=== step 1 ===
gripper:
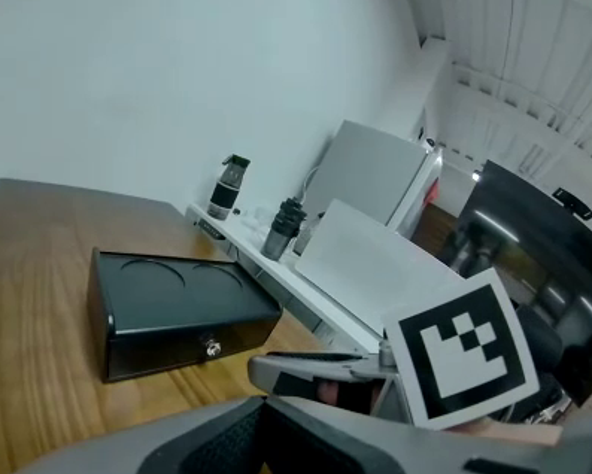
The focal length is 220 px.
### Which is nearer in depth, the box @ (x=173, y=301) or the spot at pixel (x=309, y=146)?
The box @ (x=173, y=301).

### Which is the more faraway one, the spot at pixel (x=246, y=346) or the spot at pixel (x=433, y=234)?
The spot at pixel (x=433, y=234).

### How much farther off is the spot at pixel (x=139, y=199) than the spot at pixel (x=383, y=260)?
0.120 meters.

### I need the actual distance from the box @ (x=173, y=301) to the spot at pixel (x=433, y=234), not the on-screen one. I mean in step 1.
5.448 meters.

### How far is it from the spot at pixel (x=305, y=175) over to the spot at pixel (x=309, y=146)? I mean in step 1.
0.165 meters.

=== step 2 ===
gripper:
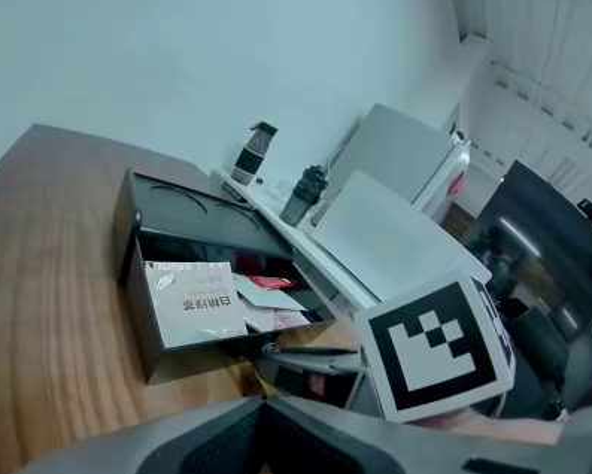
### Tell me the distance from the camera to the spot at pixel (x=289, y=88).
0.932 meters.

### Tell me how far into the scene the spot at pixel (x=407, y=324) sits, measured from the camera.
0.107 meters.

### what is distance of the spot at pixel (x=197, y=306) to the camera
0.177 meters.

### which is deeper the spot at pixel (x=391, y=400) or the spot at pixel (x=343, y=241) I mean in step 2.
The spot at pixel (x=343, y=241).

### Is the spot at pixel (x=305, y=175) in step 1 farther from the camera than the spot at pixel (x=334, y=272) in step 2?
Yes.

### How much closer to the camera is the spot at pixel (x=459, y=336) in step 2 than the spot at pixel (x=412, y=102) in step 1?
1.561 meters.

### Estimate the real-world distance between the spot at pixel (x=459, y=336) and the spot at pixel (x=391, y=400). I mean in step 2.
0.046 meters.

